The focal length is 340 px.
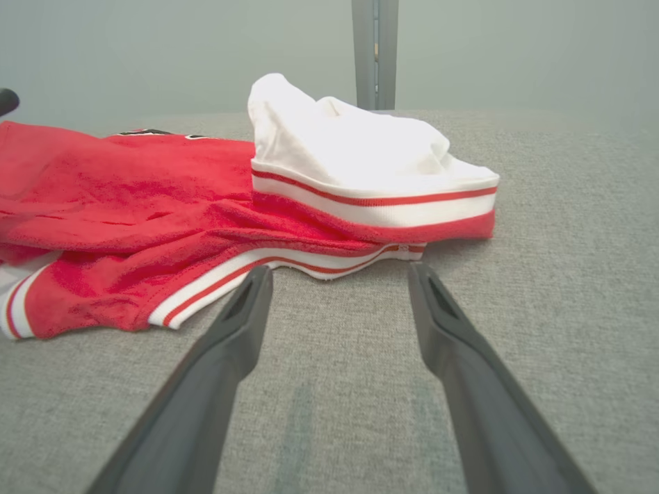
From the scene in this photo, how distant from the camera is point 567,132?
28.6 centimetres

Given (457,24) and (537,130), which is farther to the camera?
(457,24)

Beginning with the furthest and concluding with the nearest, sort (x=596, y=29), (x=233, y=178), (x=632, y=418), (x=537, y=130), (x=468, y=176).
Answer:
1. (x=596, y=29)
2. (x=537, y=130)
3. (x=233, y=178)
4. (x=468, y=176)
5. (x=632, y=418)

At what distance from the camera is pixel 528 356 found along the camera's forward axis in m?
0.145

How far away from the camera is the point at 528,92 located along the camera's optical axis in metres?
0.603

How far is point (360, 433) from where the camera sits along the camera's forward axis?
13.0cm

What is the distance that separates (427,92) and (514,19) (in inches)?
6.70

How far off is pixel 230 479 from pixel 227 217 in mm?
120

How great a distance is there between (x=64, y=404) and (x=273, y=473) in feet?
0.336

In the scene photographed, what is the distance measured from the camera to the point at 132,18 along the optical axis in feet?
2.032

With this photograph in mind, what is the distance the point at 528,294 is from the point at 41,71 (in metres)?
0.991

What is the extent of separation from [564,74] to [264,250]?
0.653 m

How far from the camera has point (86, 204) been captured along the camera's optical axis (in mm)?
211

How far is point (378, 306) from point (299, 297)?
0.132 ft

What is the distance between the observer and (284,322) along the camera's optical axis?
0.166 metres

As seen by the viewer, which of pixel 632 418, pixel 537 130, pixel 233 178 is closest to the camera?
pixel 632 418

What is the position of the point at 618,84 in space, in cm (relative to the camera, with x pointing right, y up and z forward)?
(48.8, 27.5, 56.3)

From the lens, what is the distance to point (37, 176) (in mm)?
222

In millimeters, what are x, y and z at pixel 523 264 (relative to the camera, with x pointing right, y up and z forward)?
(102, -9, 179)

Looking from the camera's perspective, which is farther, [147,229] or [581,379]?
[147,229]

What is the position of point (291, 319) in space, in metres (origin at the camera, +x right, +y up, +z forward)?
(-0.018, -0.036, 0.167)

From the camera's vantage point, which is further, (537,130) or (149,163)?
(537,130)

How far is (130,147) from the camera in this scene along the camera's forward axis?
0.781ft
